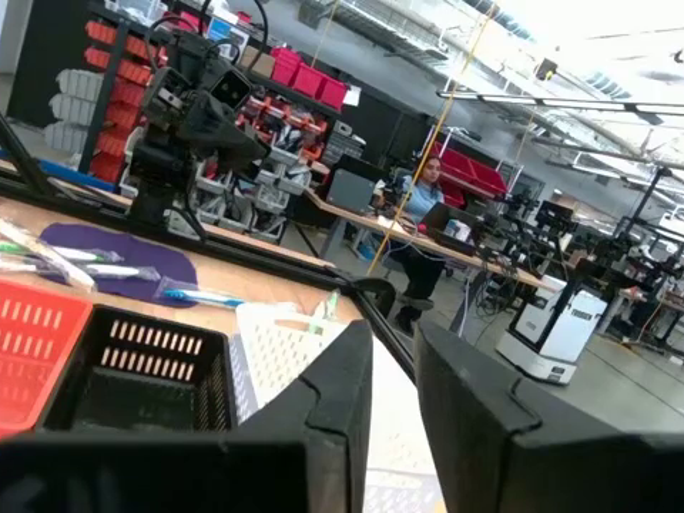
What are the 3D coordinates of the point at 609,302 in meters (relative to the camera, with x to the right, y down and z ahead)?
(2.087, 0.362, 3.553)

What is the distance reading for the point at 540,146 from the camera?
5.243 m

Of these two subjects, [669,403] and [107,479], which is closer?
[107,479]

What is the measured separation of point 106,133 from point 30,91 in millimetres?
2120

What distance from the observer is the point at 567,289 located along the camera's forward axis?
3443 mm

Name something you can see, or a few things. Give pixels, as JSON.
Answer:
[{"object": "seated person", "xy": [426, 180]}]

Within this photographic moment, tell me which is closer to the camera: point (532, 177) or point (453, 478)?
point (453, 478)

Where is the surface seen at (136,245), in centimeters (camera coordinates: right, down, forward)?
(-29.2, -1.5, 65.2)

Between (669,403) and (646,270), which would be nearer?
(646,270)

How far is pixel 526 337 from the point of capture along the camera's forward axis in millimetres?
3624

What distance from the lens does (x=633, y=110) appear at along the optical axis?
4708 mm

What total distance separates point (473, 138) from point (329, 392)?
5583 mm

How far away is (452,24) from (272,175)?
3511mm

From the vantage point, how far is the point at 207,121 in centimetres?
53.0

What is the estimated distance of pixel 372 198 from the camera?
249.5 centimetres

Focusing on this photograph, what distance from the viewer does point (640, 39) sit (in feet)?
13.522

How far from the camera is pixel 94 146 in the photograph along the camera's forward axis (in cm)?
250.2

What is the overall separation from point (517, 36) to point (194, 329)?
17.347ft
